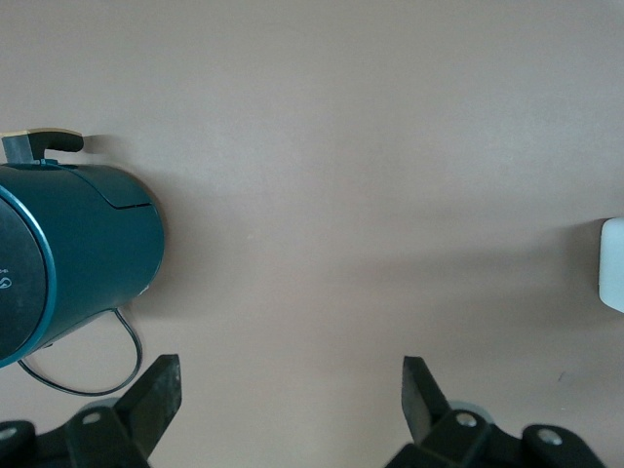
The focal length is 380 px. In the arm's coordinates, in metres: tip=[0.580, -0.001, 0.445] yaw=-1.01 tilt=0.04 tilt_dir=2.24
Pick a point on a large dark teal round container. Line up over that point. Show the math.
Large dark teal round container: at (83, 238)
Going straight down, the gripper lands at: (319, 251)
Error right in the image ≈ -0.253 m
Error up in the image ≈ 0.043 m
Image right, in the arm's axes = (cos(yaw), sin(yaw)) = (cos(-1.01), sin(-1.01)) = (0.532, -0.847)
Image up, in the arm's axes = (-sin(yaw), cos(yaw)) = (0.847, 0.532)
Move = error right × image right + error up × image up = -0.253 × (0.532, -0.847) + 0.043 × (0.847, 0.532) = (-0.098, 0.237) m
Goal = tip + move = (0.580, -0.001) + (-0.098, 0.237) = (0.482, 0.236) m
Distance to move = √((-0.098)² + 0.237²) = 0.256 m
Lined up to begin with (within 0.02 m)? 0.256 ≥ 0.02, so no
